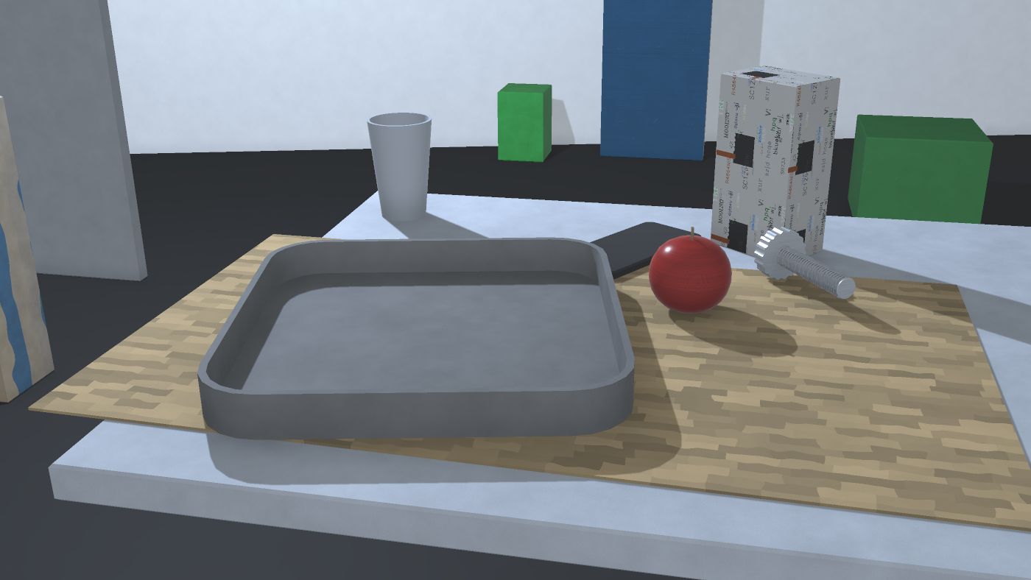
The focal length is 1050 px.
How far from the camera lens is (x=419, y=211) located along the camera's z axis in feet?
3.839

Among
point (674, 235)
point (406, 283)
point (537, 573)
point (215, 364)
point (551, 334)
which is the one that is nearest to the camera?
point (215, 364)

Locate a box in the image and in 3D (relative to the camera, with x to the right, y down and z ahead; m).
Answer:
(773, 156), at (0.245, -0.127, 1.000)

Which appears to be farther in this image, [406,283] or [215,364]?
[406,283]

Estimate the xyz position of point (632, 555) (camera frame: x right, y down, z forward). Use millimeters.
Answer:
(69, 156, 620)

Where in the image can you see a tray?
(423, 342)

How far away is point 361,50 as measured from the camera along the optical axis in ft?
13.751

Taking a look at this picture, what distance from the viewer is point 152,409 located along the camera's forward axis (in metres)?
0.756

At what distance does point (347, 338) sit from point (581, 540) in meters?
0.316

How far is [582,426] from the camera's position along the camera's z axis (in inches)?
28.15

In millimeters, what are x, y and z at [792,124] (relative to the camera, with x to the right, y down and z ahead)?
(256, -153, 974)

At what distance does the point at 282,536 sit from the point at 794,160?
118.6 centimetres

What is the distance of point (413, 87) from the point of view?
4258 mm

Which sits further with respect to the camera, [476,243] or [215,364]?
[476,243]

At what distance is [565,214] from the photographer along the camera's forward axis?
118.4cm

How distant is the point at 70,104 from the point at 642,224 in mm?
2166

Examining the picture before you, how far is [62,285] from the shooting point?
9.600ft

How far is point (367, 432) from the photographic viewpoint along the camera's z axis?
2.341 ft

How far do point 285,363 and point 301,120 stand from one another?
360.8 cm
